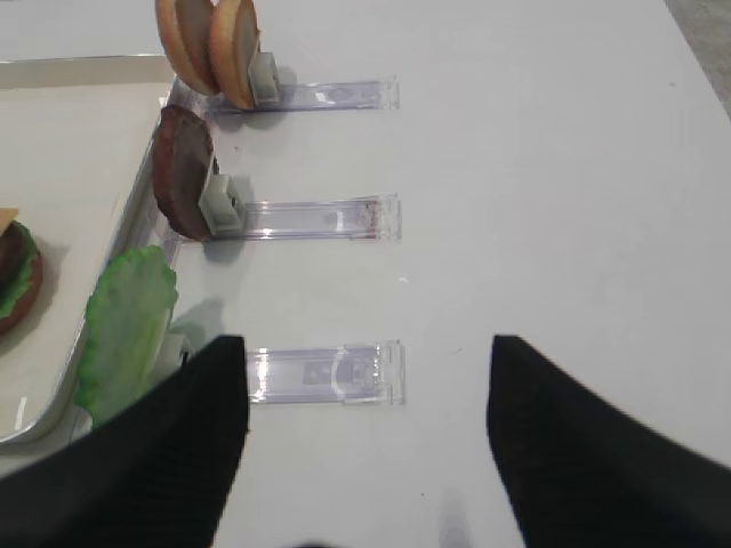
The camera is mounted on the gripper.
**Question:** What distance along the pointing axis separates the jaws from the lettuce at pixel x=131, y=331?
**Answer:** 12.1 centimetres.

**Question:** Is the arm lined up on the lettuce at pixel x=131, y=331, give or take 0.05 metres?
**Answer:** No.

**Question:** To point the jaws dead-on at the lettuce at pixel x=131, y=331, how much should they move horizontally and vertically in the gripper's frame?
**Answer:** Left: 10.7 centimetres, then down: 5.8 centimetres.

